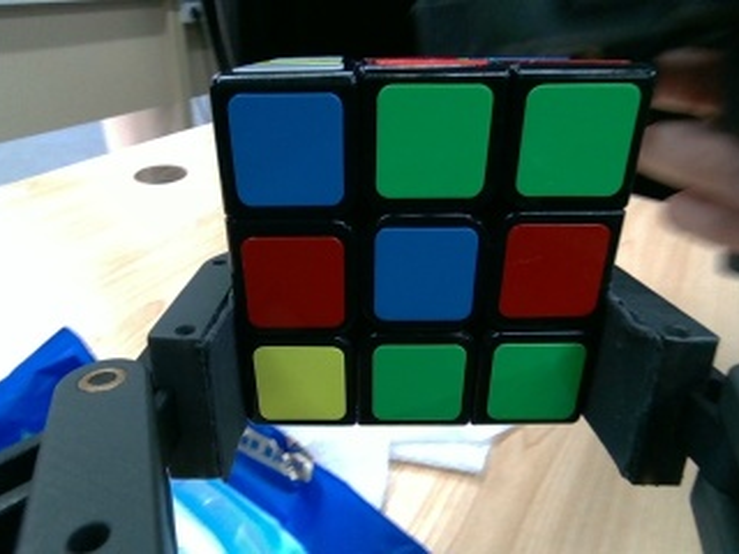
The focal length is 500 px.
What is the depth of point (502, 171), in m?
0.074
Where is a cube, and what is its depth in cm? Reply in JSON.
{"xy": [430, 248], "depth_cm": 7.9}
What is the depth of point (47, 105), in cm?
142.3
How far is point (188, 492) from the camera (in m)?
0.174
